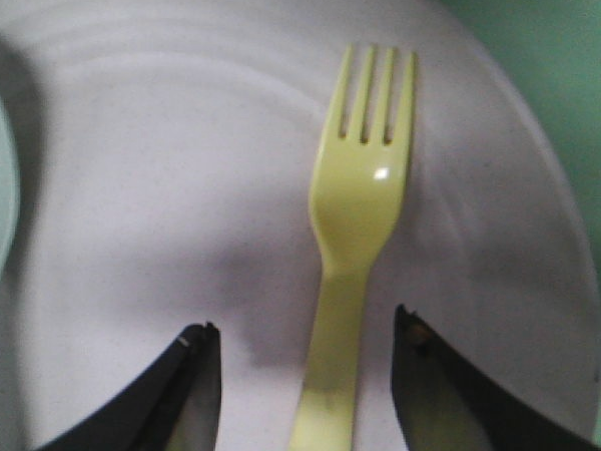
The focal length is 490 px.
The fork is on the left or the right of the end effector?
[A] right
[B] left
Answer:
[A] right
